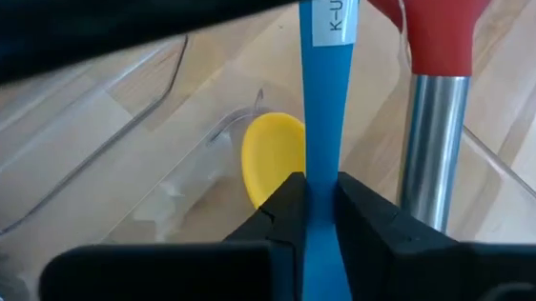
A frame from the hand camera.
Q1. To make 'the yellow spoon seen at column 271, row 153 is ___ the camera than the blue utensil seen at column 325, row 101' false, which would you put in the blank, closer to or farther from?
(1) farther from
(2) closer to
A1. (2)

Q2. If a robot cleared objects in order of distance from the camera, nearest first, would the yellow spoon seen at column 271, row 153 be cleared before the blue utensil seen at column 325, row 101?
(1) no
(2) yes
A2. (1)

